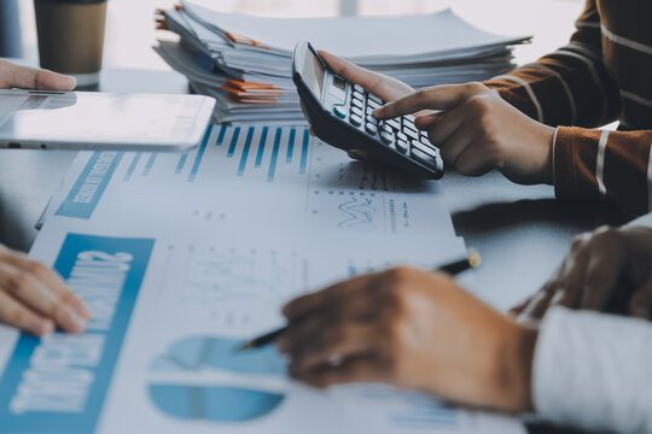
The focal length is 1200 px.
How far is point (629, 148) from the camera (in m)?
0.74
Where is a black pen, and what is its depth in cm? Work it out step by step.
Pixel: (447, 268)
Endpoints: (237, 350), (481, 258)
Size in the image = √((481 − 237)² + (350 − 258)²) = 261 px
Actual size ≈ 13.7 cm
Depth = focal length × actual size ÷ size in the image = 1200 × 13.7 ÷ 261 = 63.0 cm
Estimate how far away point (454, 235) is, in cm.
68.4
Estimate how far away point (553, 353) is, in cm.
54.7
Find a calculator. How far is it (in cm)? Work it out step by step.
Pixel: (357, 121)
Endpoints: (292, 69), (440, 177)
Size in the image = √((440 − 292)² + (177 − 69)²) = 183 px
Actual size ≈ 11.4 cm
Depth = focal length × actual size ÷ size in the image = 1200 × 11.4 ÷ 183 = 74.8 cm
